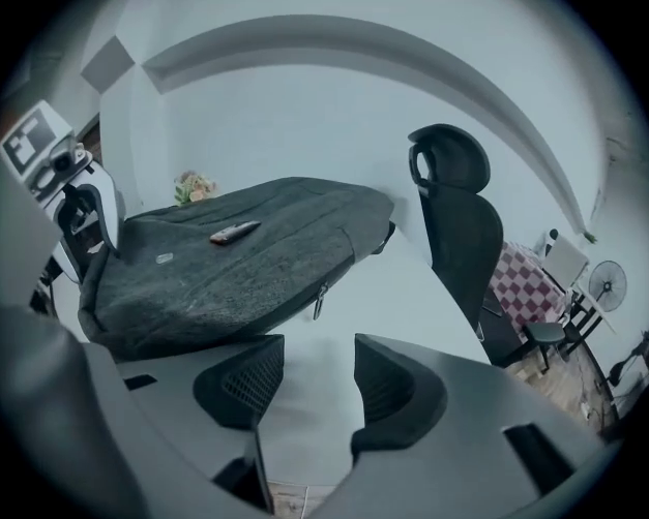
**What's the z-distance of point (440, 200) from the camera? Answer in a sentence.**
It's 34.9 centimetres away.

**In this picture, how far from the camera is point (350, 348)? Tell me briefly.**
13.7 centimetres from the camera.

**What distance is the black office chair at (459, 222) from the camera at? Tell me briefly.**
Depth: 30.5 centimetres.

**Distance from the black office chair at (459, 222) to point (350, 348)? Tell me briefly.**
Just about 38.5 centimetres.

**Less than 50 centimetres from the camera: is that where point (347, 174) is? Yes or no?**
no

